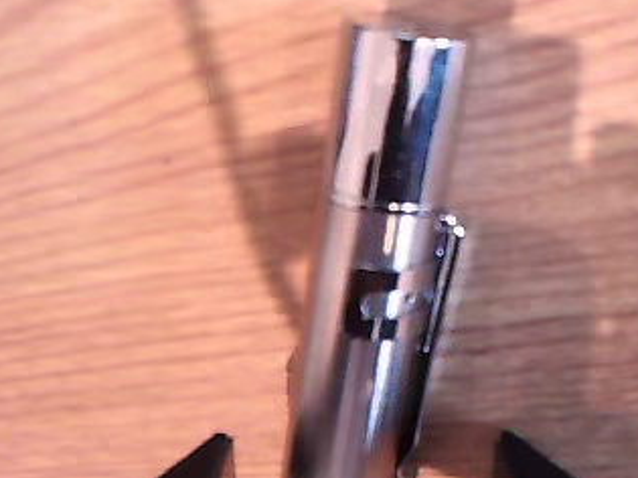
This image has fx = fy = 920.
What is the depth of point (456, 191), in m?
0.127
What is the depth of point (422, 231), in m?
0.116
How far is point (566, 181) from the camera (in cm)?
12.0
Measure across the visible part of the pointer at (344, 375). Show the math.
Real span ≈ 2.0 cm
Opposite edges: (292, 367), (427, 390)
Span in the image = √((427 − 292)² + (390 − 367)²) = 137 px
